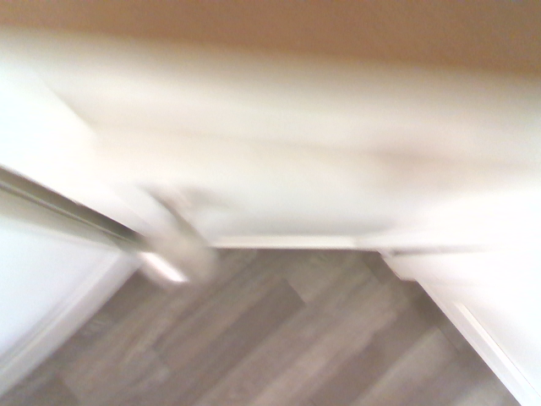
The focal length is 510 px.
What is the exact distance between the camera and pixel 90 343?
879 millimetres

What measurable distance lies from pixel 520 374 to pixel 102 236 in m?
0.699

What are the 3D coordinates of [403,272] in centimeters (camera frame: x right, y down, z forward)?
(23.5, 13.2, 91.8)

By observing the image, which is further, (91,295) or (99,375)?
(99,375)

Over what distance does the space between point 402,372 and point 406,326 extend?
8.2 centimetres

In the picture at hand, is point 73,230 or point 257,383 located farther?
point 257,383

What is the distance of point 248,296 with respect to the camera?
92.1 centimetres

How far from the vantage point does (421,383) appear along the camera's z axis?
3.112 ft

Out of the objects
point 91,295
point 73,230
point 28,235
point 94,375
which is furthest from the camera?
point 94,375

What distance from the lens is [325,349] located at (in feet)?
3.051

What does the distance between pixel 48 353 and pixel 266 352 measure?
0.364m

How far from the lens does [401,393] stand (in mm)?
941

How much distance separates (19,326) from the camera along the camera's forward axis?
1.660 ft

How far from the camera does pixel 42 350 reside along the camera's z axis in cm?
66.8

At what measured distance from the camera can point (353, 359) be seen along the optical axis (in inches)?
36.83

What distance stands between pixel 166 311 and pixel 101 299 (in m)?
0.165

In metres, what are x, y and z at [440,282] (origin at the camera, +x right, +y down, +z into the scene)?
(0.266, 0.133, 0.810)

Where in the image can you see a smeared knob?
(172, 250)
